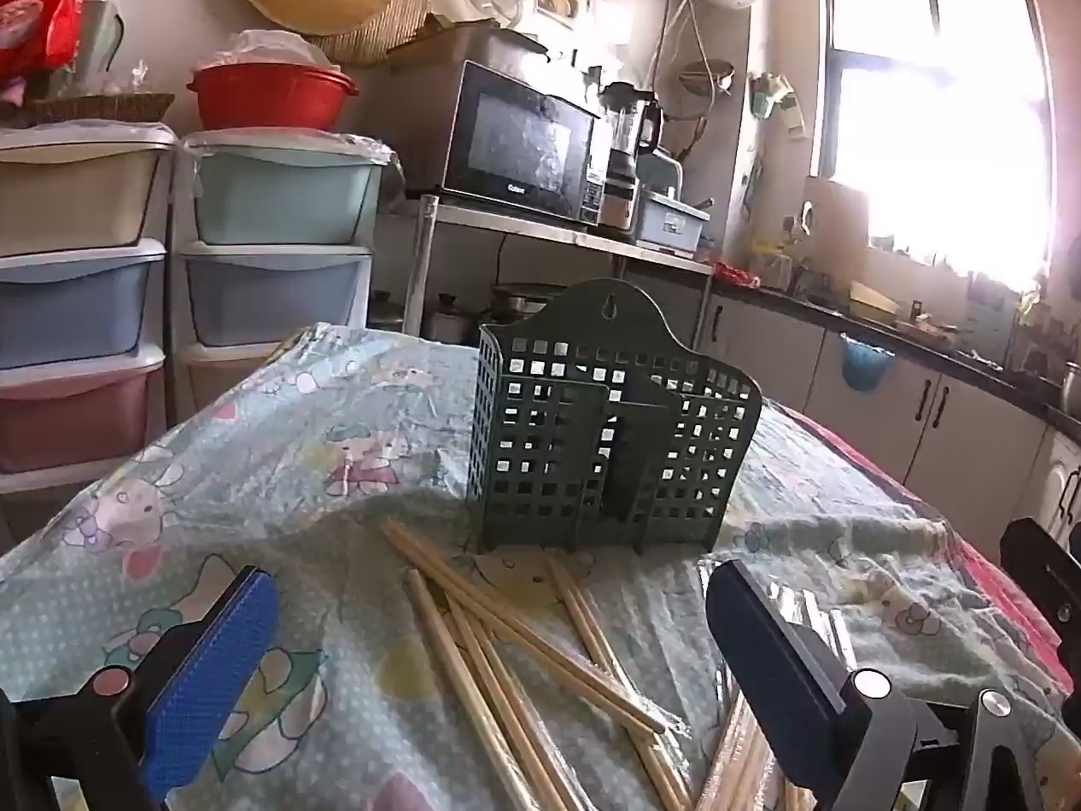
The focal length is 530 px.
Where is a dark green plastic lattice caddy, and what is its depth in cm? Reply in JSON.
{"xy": [605, 432], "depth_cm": 30.1}
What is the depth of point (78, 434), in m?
0.605
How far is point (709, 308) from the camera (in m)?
1.613
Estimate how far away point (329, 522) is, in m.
0.288
